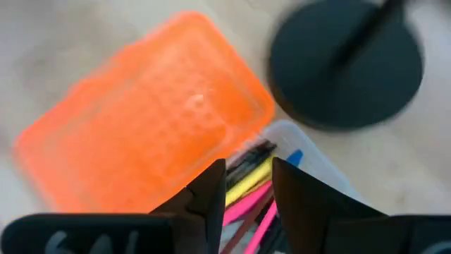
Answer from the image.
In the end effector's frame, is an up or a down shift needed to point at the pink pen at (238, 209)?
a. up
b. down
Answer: b
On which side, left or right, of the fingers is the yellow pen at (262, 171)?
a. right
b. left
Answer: a
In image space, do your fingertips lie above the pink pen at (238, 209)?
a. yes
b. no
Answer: a
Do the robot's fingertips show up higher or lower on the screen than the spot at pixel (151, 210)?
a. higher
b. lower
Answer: a
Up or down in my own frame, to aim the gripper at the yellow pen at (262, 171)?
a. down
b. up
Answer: a
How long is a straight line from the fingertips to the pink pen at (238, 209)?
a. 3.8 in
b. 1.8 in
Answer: a
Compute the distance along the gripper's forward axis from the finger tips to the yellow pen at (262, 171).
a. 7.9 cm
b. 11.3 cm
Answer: a
